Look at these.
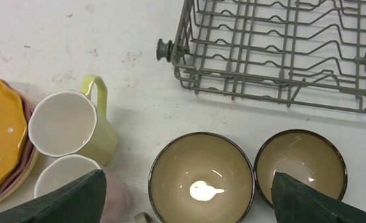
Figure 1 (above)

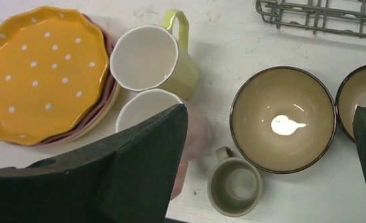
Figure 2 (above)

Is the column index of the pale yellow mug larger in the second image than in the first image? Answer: yes
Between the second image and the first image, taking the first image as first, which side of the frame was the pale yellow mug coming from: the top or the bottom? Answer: the bottom
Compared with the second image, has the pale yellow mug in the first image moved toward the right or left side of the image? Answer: left
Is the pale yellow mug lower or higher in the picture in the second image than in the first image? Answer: higher
